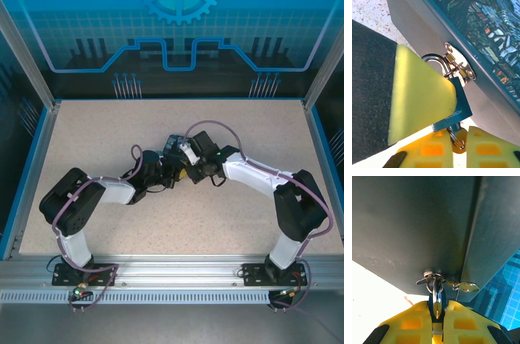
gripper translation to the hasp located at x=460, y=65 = 0.0 inches right, 1.6 inches up, 0.5 inches forward.
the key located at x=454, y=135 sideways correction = 0.1 inches left.
